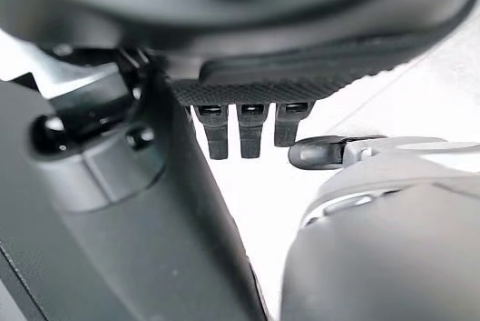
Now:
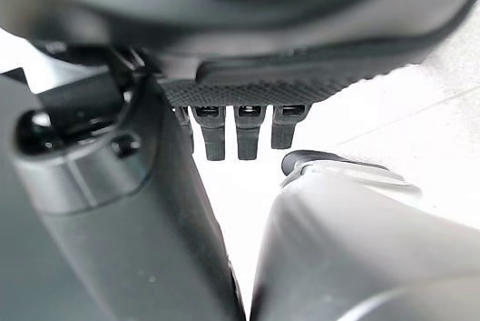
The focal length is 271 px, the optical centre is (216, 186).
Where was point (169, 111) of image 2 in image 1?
on the gripper
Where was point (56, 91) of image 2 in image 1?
moved
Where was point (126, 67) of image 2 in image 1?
on the gripper
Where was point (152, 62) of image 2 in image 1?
on the gripper
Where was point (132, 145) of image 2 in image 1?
moved
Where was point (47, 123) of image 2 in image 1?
on the gripper
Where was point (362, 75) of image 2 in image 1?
on the gripper
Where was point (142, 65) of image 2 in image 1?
on the gripper
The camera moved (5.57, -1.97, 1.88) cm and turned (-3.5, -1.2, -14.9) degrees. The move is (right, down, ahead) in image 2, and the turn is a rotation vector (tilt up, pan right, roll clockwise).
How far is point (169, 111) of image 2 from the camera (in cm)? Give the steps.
In image 1: it moves with the camera, so can't triangulate
Depth by eye ≈ 6.8 cm
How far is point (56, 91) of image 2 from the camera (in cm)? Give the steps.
In image 1: it moved, so can't triangulate
Depth by eye ≈ 5.7 cm
